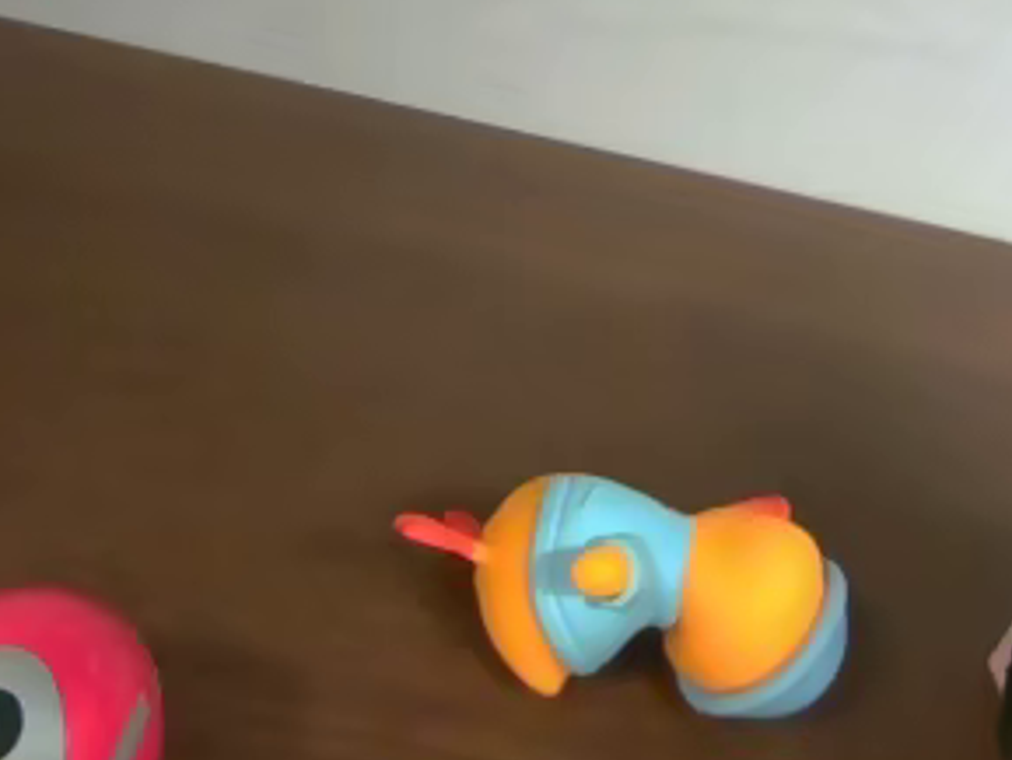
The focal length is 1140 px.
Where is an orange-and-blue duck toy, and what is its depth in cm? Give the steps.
Location: (600, 565)
Opposite edges: (479, 574), (844, 618)
Size in the image = √((844 - 479)² + (618 - 574)²) = 368 px
True size ≈ 9.6 cm
Distance from the camera = focal length × true size / size in the image = 1140 × 9.6 / 368 = 29.7 cm
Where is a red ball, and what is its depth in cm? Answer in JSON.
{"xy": [33, 667], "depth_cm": 21.7}
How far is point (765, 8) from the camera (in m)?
0.576
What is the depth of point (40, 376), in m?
0.380
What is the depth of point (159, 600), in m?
0.308
